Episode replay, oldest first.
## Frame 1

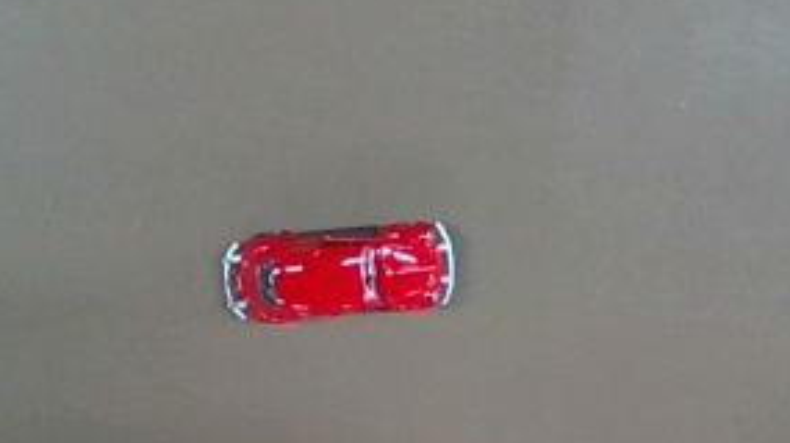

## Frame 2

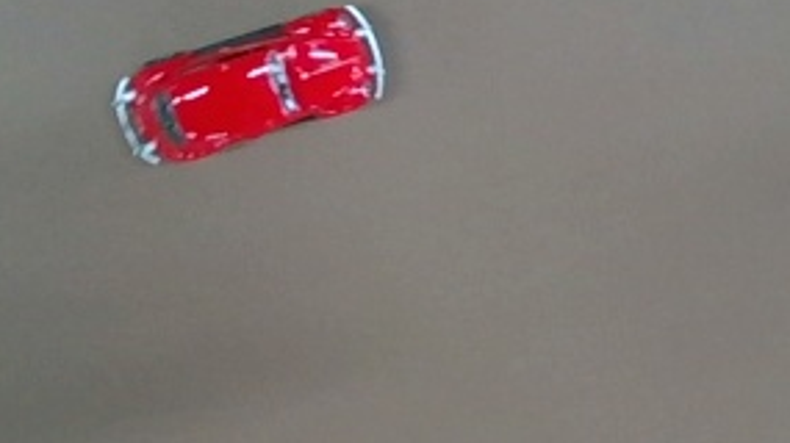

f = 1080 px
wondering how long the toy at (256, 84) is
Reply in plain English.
around 12.0 cm
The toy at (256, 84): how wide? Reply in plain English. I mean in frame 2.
Just about 4.3 cm.
